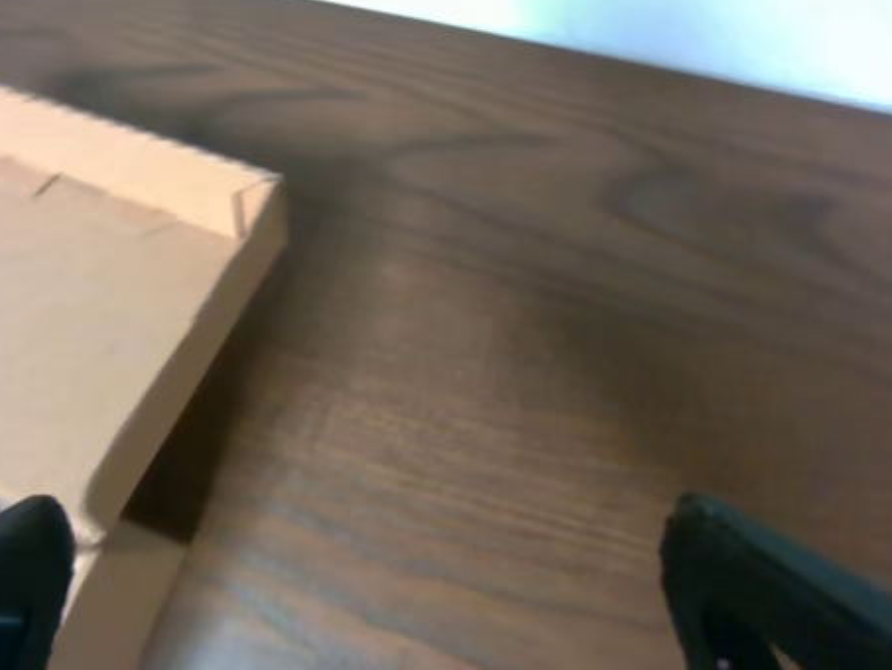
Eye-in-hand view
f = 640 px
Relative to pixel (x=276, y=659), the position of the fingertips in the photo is higher.
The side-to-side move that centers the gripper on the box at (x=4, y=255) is 144 mm to the left.
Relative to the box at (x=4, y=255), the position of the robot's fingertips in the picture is lower.
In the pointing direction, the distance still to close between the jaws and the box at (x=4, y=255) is 169 mm.
